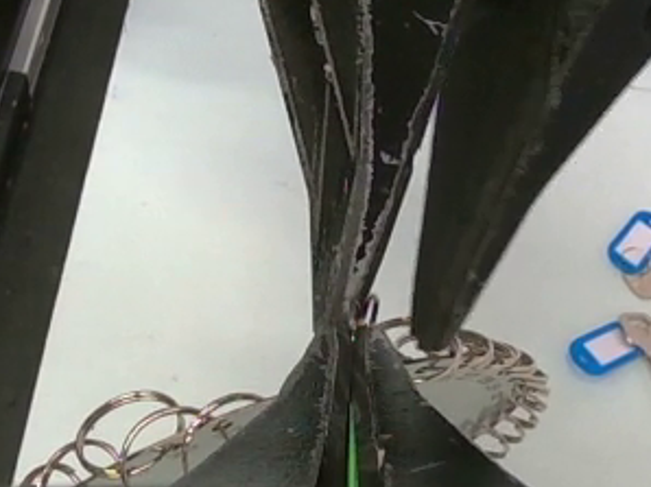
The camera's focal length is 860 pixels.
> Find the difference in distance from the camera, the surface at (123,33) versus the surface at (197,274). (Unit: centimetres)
7.1 centimeters.
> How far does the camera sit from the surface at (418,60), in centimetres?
13.1 centimeters.
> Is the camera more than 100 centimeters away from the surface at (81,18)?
No.
